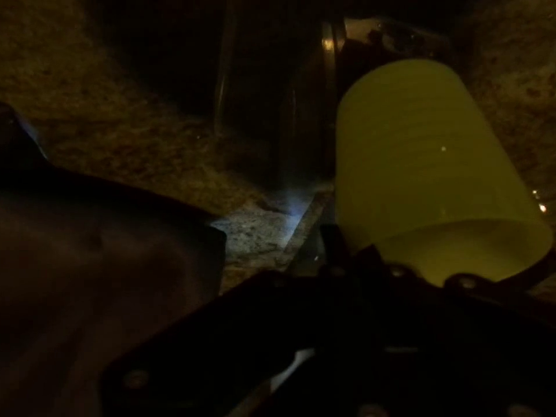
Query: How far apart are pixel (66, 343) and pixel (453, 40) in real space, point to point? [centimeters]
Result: 35.8 cm
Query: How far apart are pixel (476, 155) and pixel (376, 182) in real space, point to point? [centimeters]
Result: 3.4 cm
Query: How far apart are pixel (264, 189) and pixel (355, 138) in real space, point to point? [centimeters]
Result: 18.9 cm
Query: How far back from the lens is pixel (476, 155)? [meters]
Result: 0.149 m
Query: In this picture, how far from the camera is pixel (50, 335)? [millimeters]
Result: 340 mm
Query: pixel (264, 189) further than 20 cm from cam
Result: yes
